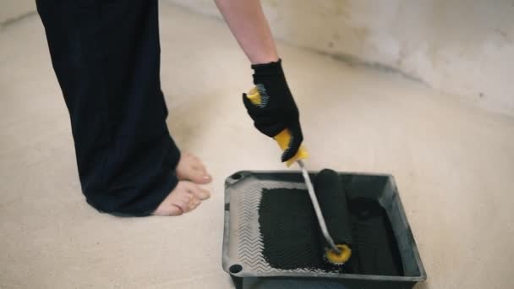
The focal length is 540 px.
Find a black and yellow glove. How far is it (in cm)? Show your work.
Location: (275, 106)
Endpoints: (260, 64), (291, 157)
Size in pixels = sqrt((291 - 260)^2 + (157 - 64)^2) = 98 px
Real size ≈ 17.8 cm
Distance = focal length * real size / size in pixels = 540 * 17.8 / 98 = 98.1 cm
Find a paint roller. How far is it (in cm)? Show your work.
Location: (321, 200)
Endpoints: (255, 87), (350, 256)
Size in pixels = sqrt((350 - 255)^2 + (256 - 87)^2) = 194 px
Real size ≈ 37.5 cm
Distance = focal length * real size / size in pixels = 540 * 37.5 / 194 = 104.4 cm
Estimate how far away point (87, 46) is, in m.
0.975
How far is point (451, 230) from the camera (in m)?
1.201
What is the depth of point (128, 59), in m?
1.034
